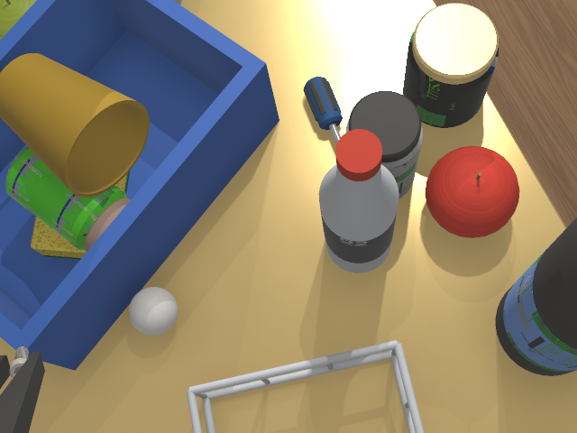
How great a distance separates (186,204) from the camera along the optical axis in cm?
70.1

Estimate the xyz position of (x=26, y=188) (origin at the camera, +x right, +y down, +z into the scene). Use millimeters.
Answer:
(-219, -24, 670)

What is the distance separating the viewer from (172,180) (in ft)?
2.114

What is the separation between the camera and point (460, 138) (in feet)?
2.468

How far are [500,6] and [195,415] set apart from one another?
4.029 feet

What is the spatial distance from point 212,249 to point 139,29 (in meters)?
0.228

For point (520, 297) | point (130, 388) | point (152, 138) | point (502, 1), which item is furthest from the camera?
point (502, 1)

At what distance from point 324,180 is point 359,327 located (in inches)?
6.76

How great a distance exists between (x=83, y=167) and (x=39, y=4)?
0.148 metres

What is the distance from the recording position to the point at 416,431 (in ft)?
2.007

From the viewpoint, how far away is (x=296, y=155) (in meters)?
0.761

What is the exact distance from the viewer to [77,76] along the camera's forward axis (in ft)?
2.102

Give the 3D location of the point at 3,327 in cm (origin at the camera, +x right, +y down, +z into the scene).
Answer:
(-21.9, 8.5, 61.3)

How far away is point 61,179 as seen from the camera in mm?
622

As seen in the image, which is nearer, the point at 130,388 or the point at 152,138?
the point at 130,388

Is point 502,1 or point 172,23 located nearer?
point 172,23

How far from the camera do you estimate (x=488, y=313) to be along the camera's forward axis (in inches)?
27.75
